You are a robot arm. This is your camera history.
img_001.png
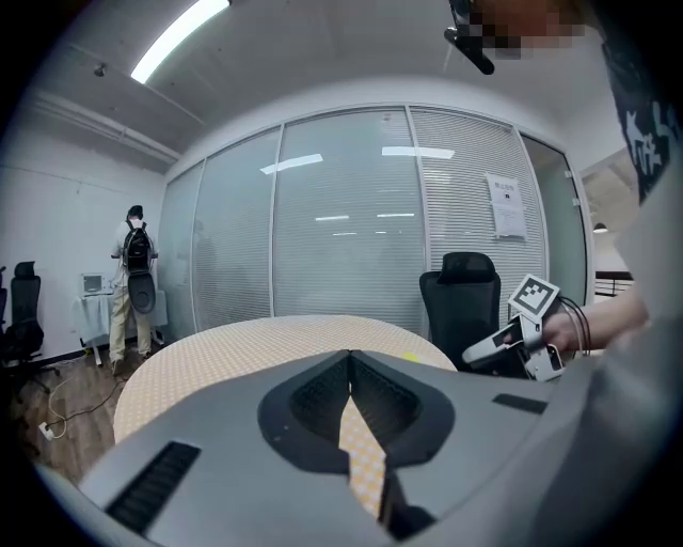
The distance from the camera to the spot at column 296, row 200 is 109.6 cm.
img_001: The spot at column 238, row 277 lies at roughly 119.1 cm from the camera.
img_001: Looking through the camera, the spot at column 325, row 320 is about 84.8 cm away.
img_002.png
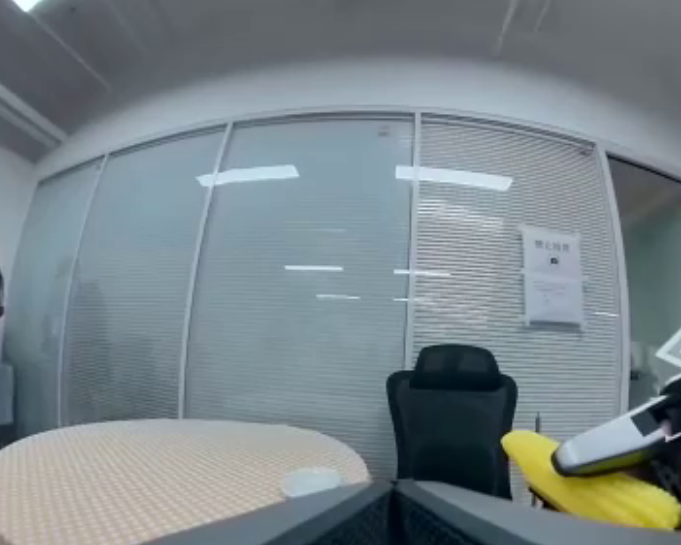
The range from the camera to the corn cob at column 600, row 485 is 11.1 cm.
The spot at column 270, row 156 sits 163.2 cm from the camera.
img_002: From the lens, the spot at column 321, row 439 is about 91.4 cm away.
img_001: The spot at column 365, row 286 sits 102.4 cm from the camera.
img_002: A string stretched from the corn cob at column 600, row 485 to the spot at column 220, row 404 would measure 145.1 cm.
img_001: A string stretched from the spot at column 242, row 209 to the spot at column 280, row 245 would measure 51.9 cm.
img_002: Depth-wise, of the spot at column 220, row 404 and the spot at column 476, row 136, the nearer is the spot at column 220, row 404.
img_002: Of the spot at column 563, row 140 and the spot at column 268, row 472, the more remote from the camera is the spot at column 563, row 140.
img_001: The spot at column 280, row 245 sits 112.0 cm from the camera.
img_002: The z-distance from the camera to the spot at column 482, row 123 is 151.1 cm.
